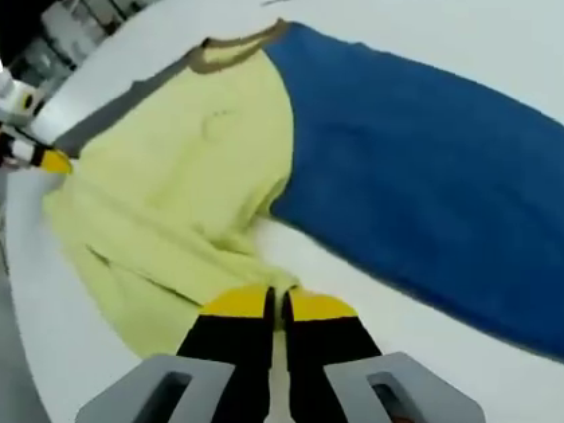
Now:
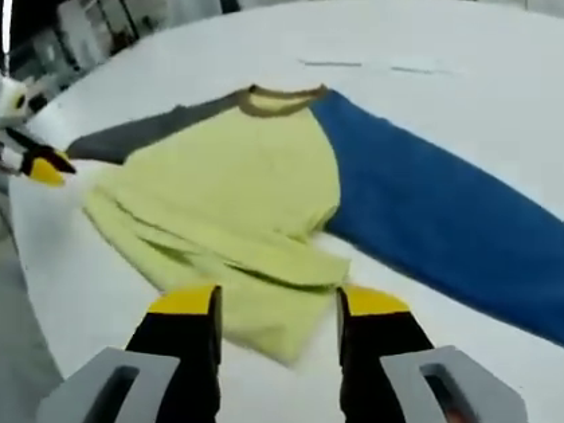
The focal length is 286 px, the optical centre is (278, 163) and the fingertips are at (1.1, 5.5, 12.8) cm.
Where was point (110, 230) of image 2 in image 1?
[67, 241]
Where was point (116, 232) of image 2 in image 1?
[71, 244]
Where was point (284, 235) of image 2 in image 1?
[202, 236]
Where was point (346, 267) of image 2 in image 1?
[288, 270]
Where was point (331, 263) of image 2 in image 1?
[255, 271]
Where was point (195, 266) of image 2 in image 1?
[124, 281]
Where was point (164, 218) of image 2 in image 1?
[104, 220]
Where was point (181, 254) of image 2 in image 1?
[115, 265]
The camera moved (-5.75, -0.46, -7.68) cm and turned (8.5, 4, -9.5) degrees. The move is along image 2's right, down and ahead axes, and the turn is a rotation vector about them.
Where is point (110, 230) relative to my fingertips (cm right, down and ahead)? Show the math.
Match in image 1: (67, 241)
Lens distortion: too large to triangulate
Depth by eye: about 28.5 cm
Right of the camera: about -19.5 cm
Down from the camera: about 7.8 cm
Offset = (right, down, depth) - fingertips = (-19.5, 7.8, 28.5) - (1.1, 5.5, 12.8) = (-20.6, 2.3, 15.7) cm
Between the fingers? no
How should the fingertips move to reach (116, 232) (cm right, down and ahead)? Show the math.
Match in image 1: (71, 244)
Lens distortion: too large to triangulate
Depth by eye: about 27.8 cm
Right of the camera: about -18.3 cm
Down from the camera: about 7.8 cm
Offset = (right, down, depth) - fingertips = (-18.3, 7.8, 27.8) - (1.1, 5.5, 12.8) = (-19.4, 2.3, 15.0) cm
Between the fingers? no
